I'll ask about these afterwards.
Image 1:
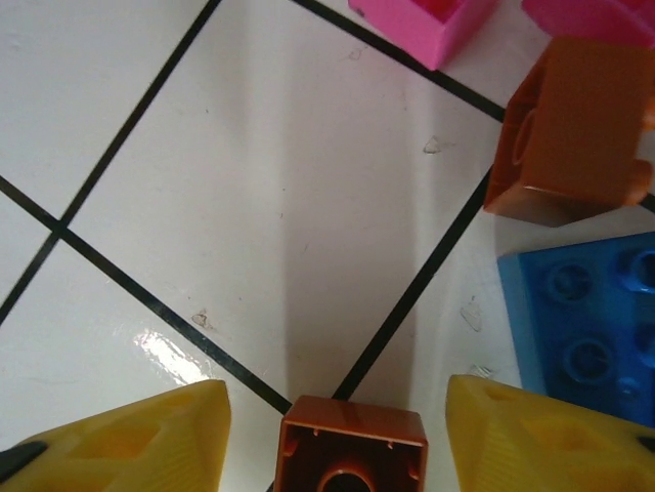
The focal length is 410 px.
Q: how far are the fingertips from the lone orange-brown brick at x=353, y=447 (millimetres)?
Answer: 12 millimetres
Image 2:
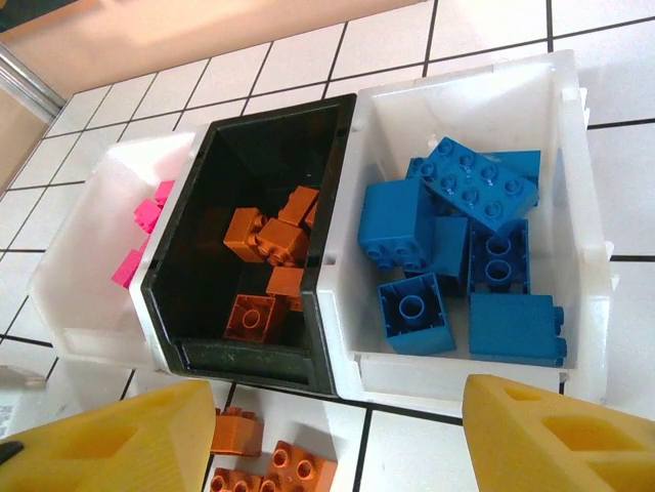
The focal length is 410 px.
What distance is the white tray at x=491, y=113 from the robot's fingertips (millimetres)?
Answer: 211 millimetres
